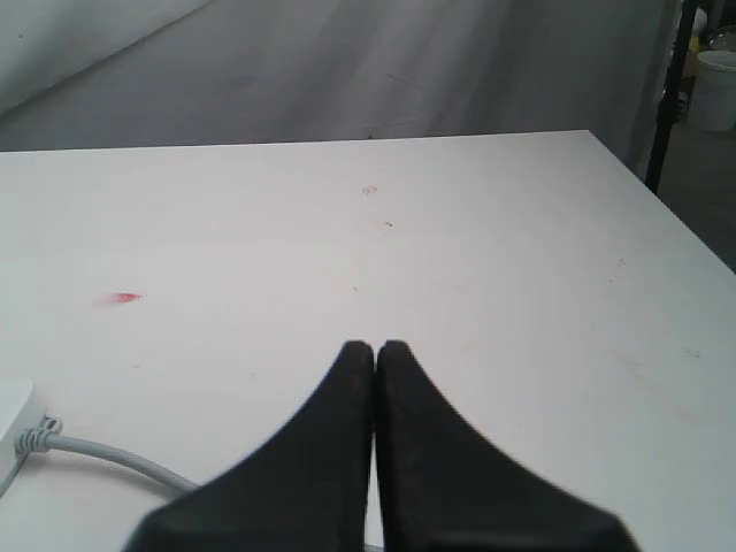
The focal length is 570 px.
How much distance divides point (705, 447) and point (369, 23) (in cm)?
75.9

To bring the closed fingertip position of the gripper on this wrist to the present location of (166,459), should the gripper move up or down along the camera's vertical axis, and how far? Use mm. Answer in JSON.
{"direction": "down", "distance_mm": 78}

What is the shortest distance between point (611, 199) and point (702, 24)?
10.481 feet

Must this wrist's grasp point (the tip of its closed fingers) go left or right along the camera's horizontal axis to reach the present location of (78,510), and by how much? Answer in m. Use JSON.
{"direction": "left", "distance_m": 0.145}

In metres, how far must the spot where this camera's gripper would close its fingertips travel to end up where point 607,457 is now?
0.242

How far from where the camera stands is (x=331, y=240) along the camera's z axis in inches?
19.45

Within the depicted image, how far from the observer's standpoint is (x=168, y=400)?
0.344 metres

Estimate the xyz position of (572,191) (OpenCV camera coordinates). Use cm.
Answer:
(20.4, -6.1, 56.5)

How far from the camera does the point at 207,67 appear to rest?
2.949 ft

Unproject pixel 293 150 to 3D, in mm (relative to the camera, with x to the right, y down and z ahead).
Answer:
(-84, -119, 658)

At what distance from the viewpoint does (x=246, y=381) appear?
0.357 metres

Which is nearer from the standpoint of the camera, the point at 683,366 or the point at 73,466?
the point at 73,466

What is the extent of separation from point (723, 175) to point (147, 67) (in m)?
2.164

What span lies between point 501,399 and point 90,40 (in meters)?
0.816

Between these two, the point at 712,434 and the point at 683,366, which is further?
the point at 683,366

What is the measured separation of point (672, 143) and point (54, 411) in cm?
267.1

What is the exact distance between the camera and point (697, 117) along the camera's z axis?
2.586 meters

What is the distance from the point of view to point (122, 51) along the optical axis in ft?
2.857

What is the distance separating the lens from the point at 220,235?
0.503 m

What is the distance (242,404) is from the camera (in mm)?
342

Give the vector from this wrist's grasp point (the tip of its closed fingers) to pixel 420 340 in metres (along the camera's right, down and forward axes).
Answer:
(0.035, 0.027, 0.267)

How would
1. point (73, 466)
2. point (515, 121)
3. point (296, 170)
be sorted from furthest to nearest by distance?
point (515, 121), point (296, 170), point (73, 466)

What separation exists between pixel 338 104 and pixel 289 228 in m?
0.498

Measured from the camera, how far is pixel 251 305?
42.0 cm

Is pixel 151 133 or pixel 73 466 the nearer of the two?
pixel 73 466

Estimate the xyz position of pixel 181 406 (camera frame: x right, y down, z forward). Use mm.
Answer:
(-111, 92, 340)

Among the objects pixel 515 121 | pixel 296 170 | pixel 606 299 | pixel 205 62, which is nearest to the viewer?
pixel 606 299
